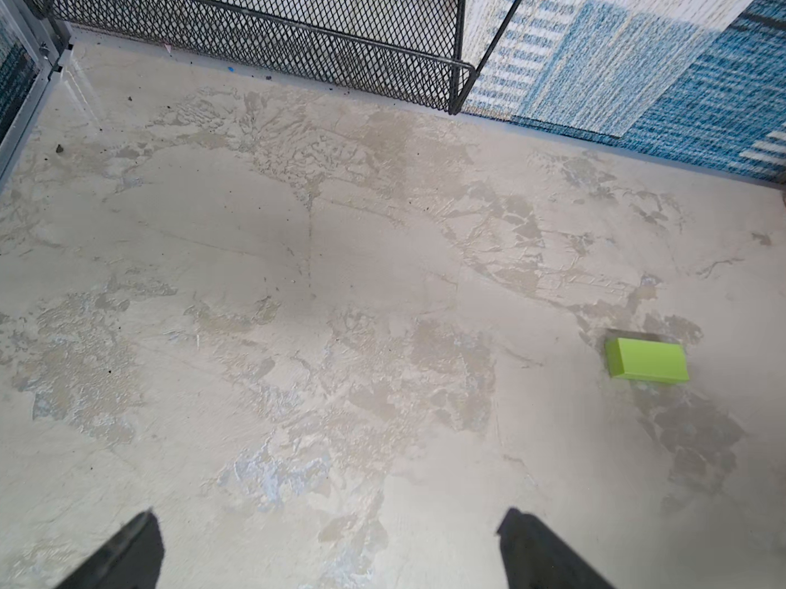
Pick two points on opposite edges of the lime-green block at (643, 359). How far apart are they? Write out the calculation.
Physical size: about 6.4 cm
Edge pixels: (606, 356), (685, 364)
Size in the image = sqrt((685 - 606)^2 + (364 - 356)^2) = 79 px
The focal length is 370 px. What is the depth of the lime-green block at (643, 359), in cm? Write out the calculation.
Depth = focal length * physical size / size in the image = 370 * 6.4 / 79 = 30.0 cm
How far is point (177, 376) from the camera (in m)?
0.274
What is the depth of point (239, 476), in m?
0.259
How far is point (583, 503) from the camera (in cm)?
28.4
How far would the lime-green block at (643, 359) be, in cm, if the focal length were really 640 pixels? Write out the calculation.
Depth = focal length * physical size / size in the image = 640 * 6.4 / 79 = 51.8 cm
